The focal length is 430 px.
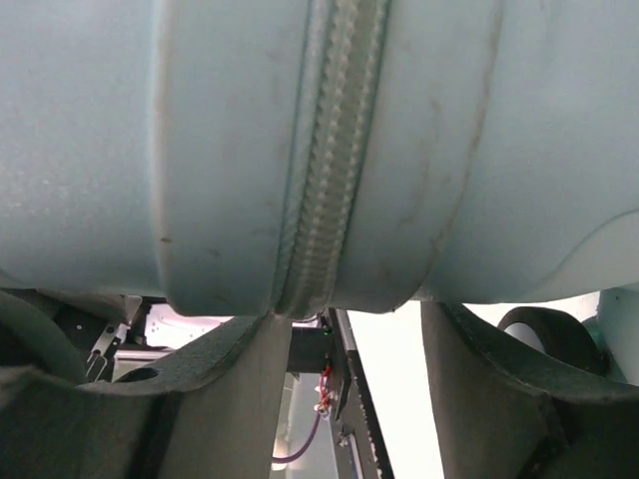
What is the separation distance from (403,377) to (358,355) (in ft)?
0.54

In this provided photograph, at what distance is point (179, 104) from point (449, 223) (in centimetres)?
4.6

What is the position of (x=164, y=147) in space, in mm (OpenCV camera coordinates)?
(-22, -13, 65)

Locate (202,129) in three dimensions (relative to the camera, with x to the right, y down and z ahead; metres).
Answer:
(-0.017, -0.016, 0.063)

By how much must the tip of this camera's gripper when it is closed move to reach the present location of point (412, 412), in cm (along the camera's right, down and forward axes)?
(5.9, 11.5, 17.3)

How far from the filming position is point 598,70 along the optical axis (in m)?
0.06

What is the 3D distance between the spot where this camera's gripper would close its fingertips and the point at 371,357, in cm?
31.5

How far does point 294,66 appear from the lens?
0.06 metres

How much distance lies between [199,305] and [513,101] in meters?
0.07

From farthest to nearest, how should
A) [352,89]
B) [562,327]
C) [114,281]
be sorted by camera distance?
[562,327]
[114,281]
[352,89]

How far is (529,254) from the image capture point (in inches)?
2.93

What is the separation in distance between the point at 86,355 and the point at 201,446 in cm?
33.8

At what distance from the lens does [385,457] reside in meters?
0.38

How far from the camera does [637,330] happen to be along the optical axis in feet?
0.32

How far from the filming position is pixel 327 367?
23.09 inches

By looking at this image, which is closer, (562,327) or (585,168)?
(585,168)

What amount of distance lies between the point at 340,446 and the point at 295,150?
51.3cm

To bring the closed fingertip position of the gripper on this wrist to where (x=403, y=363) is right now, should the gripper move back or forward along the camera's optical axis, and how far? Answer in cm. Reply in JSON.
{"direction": "forward", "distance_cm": 20.2}

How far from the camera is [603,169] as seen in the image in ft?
0.21

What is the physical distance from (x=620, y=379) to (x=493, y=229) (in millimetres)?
67

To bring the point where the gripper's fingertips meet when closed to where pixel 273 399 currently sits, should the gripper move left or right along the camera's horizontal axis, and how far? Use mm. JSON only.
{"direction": "left", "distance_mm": 24}

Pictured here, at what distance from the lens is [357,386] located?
18.80 inches

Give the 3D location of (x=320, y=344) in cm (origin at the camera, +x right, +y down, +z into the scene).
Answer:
(0.3, 14.3, 58.6)

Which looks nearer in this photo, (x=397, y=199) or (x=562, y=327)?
(x=397, y=199)

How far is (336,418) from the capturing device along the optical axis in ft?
1.77

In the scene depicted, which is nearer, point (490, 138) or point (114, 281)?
point (490, 138)

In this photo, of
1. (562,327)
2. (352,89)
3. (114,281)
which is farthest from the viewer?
(562,327)
